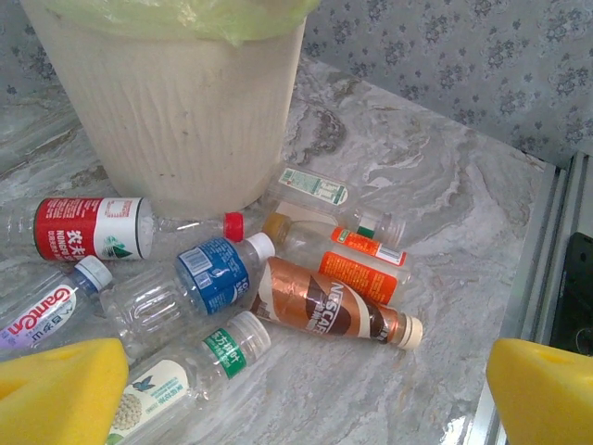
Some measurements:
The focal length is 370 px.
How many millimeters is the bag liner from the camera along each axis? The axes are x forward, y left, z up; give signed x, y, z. [226, 72, 131]
